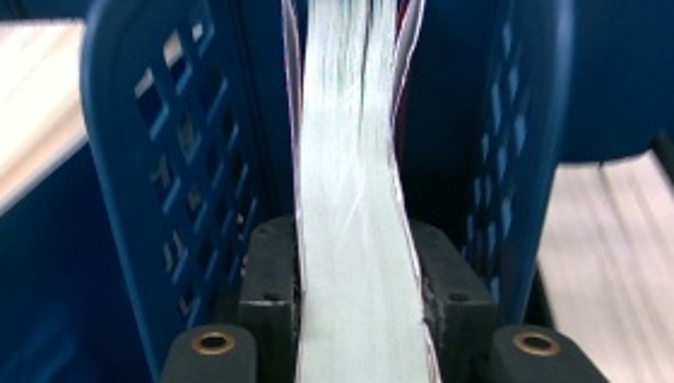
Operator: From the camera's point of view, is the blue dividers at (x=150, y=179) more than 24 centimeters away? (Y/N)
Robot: N
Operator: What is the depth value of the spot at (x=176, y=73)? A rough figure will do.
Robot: 13 centimeters
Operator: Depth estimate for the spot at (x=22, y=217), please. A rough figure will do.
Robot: 11 centimeters
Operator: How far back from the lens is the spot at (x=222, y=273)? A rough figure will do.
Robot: 17 centimeters
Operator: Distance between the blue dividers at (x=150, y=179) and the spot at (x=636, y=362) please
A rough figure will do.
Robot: 11 centimeters
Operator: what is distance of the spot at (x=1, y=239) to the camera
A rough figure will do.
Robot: 10 centimeters
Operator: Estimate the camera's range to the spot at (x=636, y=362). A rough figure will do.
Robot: 11 centimeters
